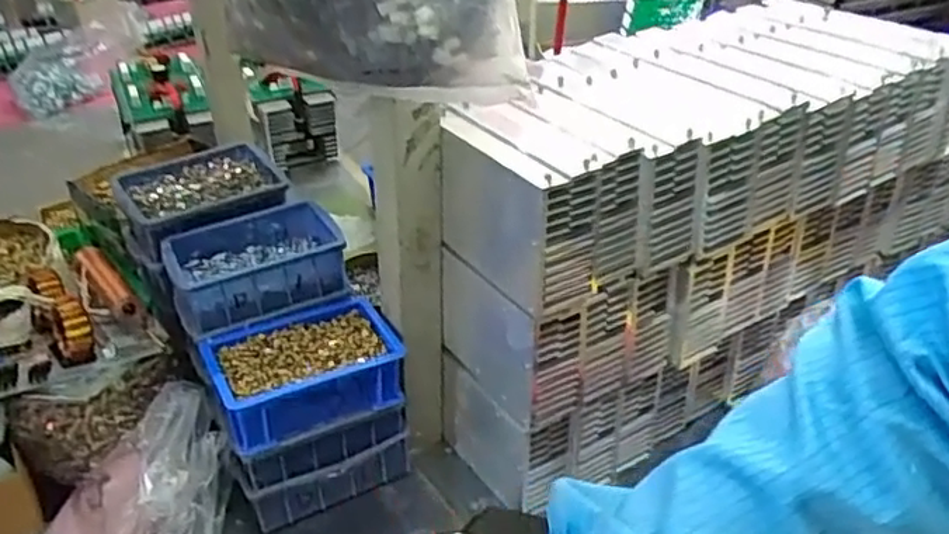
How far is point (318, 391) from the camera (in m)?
0.634
